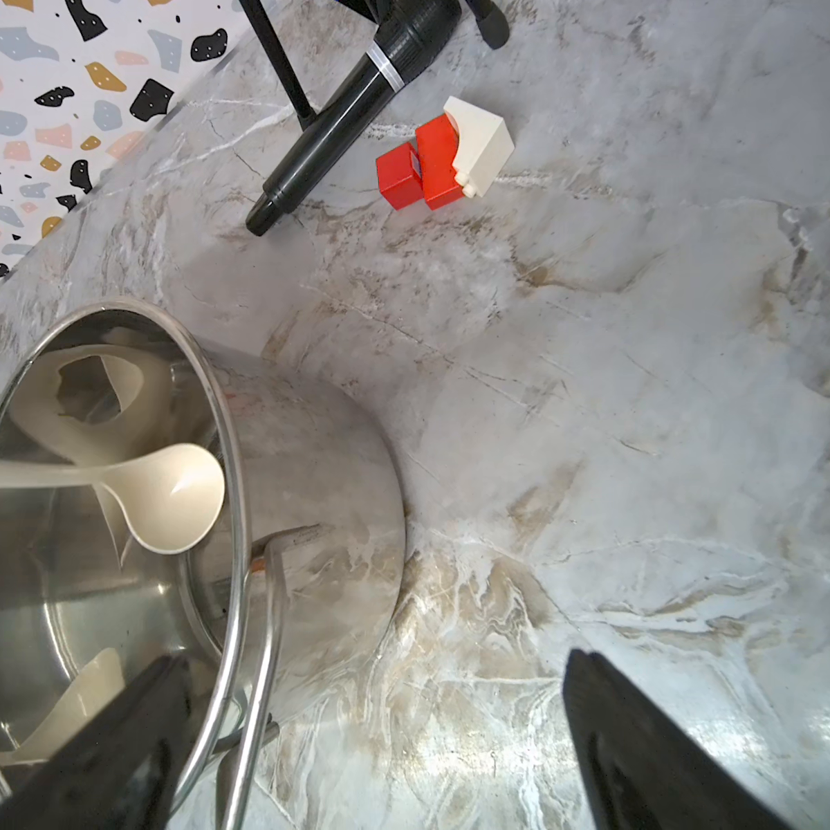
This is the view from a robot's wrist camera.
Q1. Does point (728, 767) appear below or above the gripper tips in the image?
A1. Below

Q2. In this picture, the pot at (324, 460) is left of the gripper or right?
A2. Left

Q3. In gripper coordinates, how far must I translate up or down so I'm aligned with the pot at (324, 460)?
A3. 5.0cm down

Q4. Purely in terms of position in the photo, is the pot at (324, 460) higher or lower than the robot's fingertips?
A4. Higher

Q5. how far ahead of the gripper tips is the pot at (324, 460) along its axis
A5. 15.7cm

